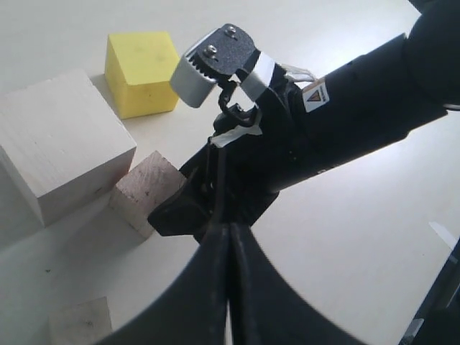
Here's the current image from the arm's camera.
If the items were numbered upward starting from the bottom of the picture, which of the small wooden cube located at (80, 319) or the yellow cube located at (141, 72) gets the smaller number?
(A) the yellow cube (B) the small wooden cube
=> (B)
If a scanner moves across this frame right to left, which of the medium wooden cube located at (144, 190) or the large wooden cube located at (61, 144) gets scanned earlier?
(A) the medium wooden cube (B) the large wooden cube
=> (A)
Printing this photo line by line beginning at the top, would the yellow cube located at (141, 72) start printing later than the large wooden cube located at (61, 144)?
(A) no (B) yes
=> (A)
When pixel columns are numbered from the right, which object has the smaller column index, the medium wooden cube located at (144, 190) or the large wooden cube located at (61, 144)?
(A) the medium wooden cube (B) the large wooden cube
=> (A)
